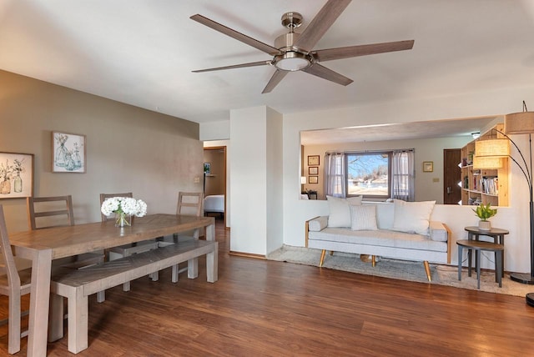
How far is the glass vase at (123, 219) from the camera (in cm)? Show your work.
Edges: (115, 220), (131, 220)
Real size ≈ 15.6 cm
Size in the image = 131 − 115 = 16 px
Focal length ≈ 280 px
Distance from the camera = focal length × real size ÷ size in the image = 280 × 15.6 ÷ 16 = 273.0 cm
